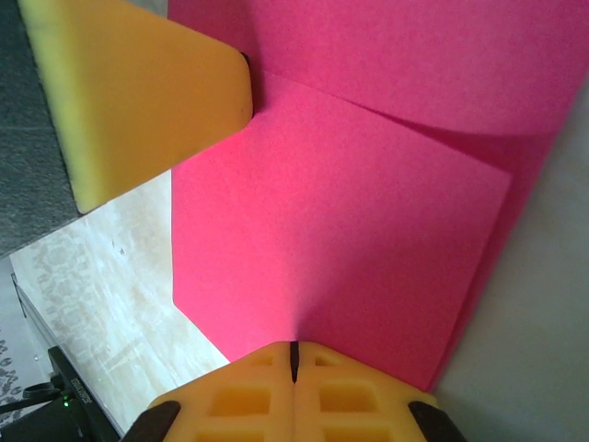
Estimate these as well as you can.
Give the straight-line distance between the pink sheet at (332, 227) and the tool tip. Around 4.0 cm
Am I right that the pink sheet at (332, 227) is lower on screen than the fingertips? No
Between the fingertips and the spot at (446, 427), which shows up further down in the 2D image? The spot at (446, 427)
